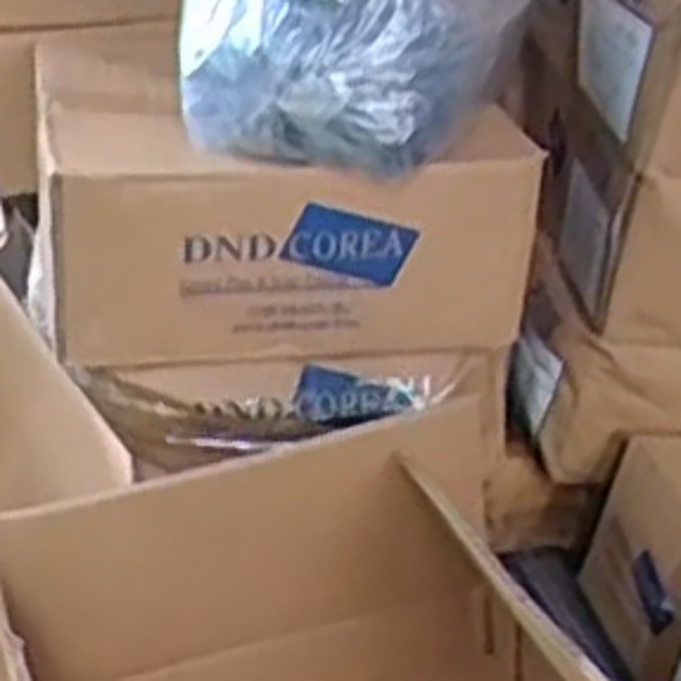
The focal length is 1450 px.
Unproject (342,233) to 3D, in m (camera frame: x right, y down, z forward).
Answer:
(0.001, -0.070, 0.961)

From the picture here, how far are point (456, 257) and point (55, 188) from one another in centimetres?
27.2

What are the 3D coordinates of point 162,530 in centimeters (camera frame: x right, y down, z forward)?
(-10.7, 11.4, 86.4)

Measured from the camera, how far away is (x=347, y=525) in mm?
898

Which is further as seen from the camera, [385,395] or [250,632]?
[385,395]

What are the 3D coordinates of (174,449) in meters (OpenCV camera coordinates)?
(-0.116, 0.076, 1.010)

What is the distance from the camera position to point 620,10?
1023mm

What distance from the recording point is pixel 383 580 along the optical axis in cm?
91.8

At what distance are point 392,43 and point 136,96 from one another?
0.784 ft

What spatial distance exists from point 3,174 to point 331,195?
40.2cm

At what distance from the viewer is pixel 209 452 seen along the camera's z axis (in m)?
1.011

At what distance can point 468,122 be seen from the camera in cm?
105.5

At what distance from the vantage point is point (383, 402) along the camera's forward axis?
1.023 m

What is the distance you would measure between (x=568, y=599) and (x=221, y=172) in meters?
0.466

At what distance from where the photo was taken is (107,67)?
110.8cm

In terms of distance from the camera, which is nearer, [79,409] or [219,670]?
[219,670]

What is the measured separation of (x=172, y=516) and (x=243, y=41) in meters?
0.303

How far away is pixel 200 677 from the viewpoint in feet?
2.946

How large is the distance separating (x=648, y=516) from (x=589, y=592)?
0.465 feet

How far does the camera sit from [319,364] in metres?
1.003
